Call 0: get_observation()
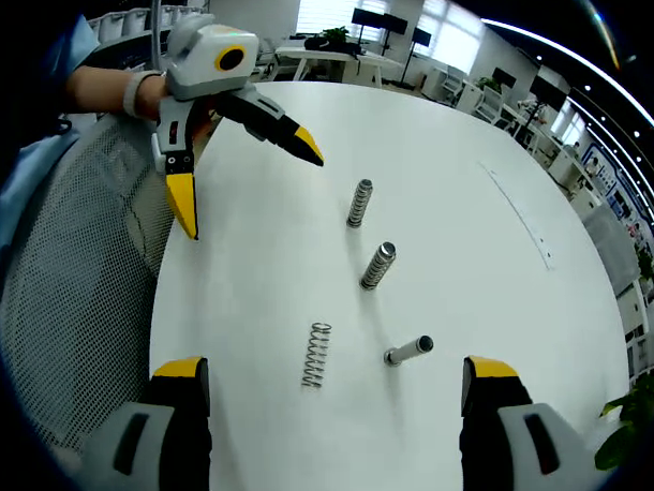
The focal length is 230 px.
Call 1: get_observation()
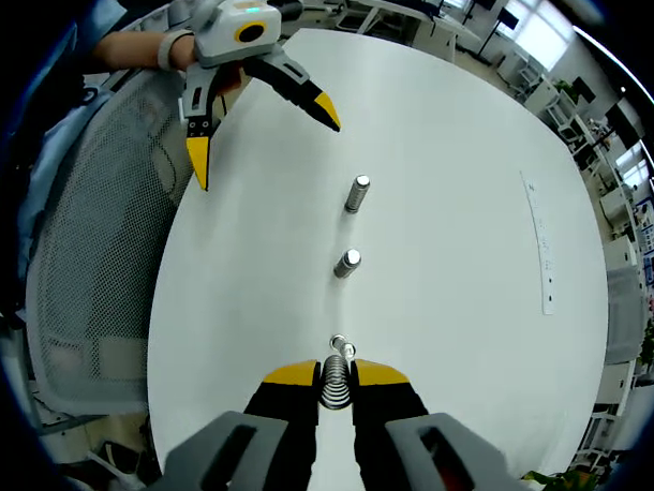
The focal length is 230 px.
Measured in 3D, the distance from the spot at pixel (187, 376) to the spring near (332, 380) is 20.2 cm.
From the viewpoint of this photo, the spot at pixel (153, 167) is 24.0 cm away.
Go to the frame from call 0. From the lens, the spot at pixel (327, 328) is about 18.2 cm away.
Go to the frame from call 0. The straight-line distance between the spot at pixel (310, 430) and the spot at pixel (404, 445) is 8.1 cm.
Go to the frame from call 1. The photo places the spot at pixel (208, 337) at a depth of 20.4 cm.
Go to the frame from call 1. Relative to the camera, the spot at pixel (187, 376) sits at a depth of 18.6 cm.
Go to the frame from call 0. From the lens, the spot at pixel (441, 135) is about 47.1 cm away.
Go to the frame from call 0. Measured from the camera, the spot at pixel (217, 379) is 14.6 cm away.
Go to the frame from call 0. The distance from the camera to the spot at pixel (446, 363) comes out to 17.0 cm.
